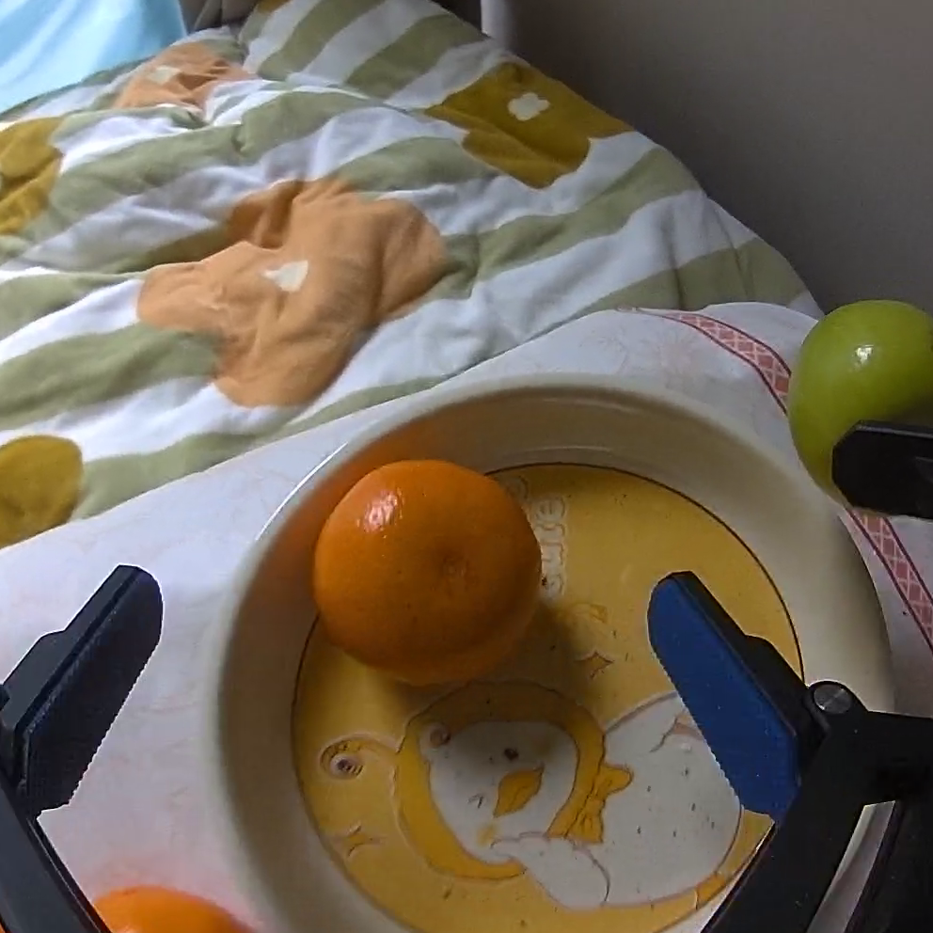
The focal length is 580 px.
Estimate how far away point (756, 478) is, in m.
0.163
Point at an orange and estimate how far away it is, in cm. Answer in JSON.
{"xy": [427, 571], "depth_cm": 12.6}
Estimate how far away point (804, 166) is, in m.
0.575
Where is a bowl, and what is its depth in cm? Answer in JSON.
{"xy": [260, 583], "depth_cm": 14.3}
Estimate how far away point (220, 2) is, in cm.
81.2
